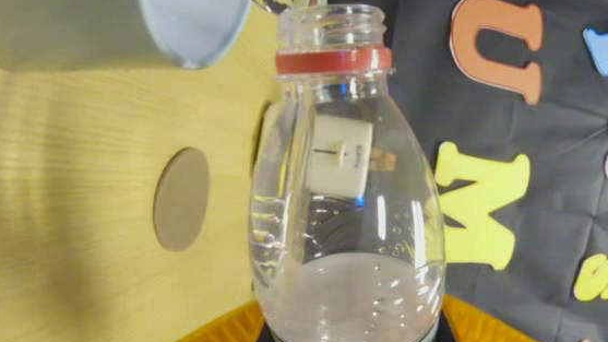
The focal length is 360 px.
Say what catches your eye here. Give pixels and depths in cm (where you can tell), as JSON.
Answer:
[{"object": "bottle", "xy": [346, 233], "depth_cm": 9.1}, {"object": "desk", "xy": [8, 211]}, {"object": "coaster", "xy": [181, 199], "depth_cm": 38.3}]

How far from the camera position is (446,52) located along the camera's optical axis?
801mm

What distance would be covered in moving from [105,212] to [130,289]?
0.10 meters

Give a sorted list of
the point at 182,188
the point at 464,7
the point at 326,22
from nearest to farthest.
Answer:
the point at 326,22 → the point at 182,188 → the point at 464,7

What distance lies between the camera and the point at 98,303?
0.25m

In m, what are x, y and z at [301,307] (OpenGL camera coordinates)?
(-0.002, -0.045, -0.097)

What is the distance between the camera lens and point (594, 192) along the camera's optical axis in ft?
2.69

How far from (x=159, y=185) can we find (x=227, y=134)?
16.0cm

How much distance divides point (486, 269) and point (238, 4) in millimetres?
939

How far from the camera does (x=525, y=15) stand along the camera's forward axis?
790 millimetres

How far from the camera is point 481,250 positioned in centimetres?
83.0

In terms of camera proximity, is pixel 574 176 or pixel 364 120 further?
pixel 574 176

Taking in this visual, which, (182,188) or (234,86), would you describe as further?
(234,86)

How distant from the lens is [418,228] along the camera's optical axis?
93mm

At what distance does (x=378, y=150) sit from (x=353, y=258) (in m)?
0.03

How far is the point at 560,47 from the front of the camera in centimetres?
79.5

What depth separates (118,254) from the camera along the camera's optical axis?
28.2 centimetres

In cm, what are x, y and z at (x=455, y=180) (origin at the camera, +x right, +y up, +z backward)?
(36.9, -3.0, -81.9)
